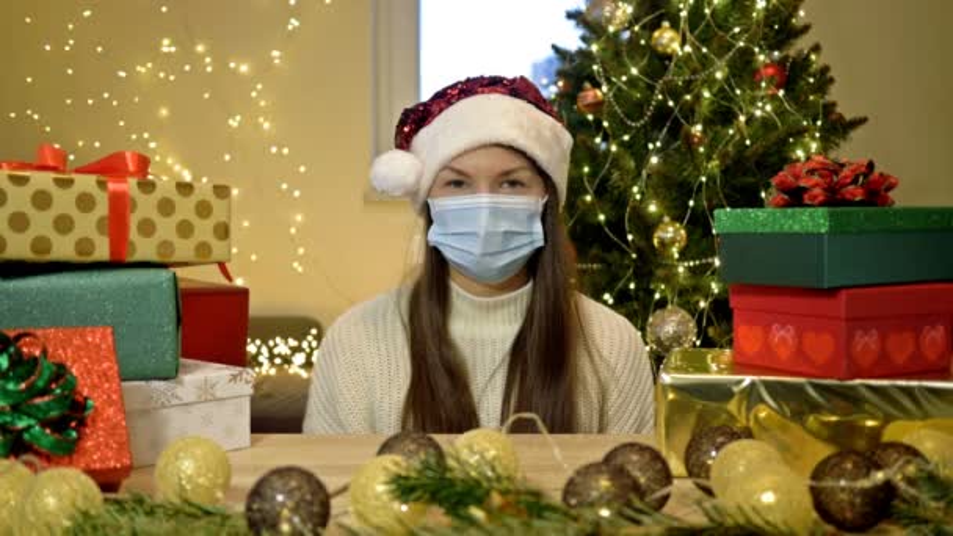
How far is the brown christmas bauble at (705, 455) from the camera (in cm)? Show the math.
Edge pixels: (747, 427), (702, 491)
Real size ≈ 6.2 cm
Size in the image = √((747 − 702)² + (491 − 427)²) = 78 px
Focal length ≈ 920 px
Depth = focal length × real size ÷ size in the image = 920 × 6.2 ÷ 78 = 73.1 cm
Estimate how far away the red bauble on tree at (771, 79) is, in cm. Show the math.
Edge pixels: (754, 76), (788, 76)
Real size ≈ 9.6 cm
Size in the image = 788 − 754 = 34 px
Depth = focal length × real size ÷ size in the image = 920 × 9.6 ÷ 34 = 259.8 cm
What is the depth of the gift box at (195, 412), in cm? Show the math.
Edge pixels: (125, 412), (251, 412)
Real size ≈ 13.7 cm
Size in the image = 251 − 125 = 126 px
Depth = focal length × real size ÷ size in the image = 920 × 13.7 ÷ 126 = 100.0 cm
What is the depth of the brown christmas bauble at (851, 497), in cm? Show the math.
Edge pixels: (809, 491), (893, 491)
Real size ≈ 5.6 cm
Size in the image = 893 − 809 = 84 px
Depth = focal length × real size ÷ size in the image = 920 × 5.6 ÷ 84 = 61.3 cm
